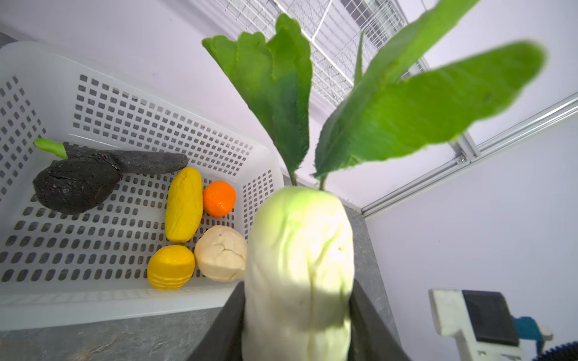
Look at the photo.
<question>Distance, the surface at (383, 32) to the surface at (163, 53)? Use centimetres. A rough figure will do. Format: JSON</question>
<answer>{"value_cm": 39}</answer>
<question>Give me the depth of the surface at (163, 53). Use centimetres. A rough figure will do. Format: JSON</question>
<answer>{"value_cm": 37}</answer>
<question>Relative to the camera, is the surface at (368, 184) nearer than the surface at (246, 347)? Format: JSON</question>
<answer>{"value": false}</answer>
